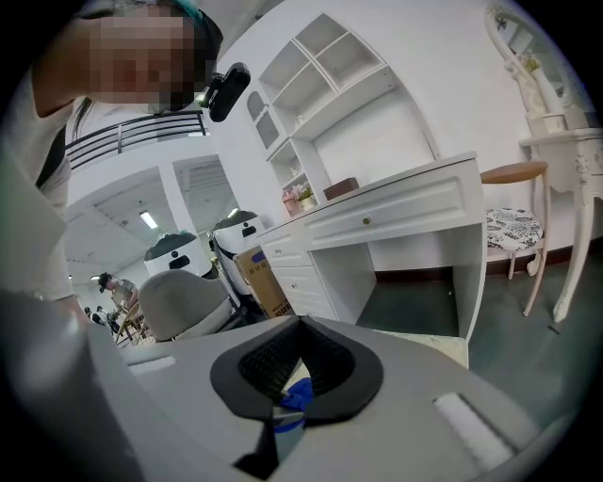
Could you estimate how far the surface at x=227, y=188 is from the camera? 3748 millimeters
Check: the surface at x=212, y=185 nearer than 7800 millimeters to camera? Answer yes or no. yes
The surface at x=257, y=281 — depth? 1107 millimeters
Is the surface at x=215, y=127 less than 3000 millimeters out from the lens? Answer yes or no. yes
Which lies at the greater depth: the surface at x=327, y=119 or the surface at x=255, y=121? the surface at x=255, y=121
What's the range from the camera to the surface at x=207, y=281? 630 millimeters
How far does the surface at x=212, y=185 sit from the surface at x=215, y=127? 1700 millimeters
